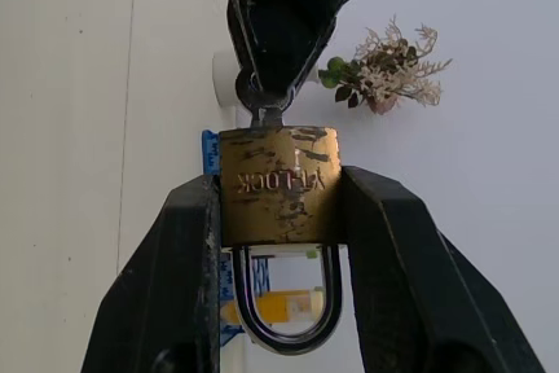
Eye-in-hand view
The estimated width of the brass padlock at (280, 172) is 2.2 centimetres.
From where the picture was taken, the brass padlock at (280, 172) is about 9.7 centimetres away.
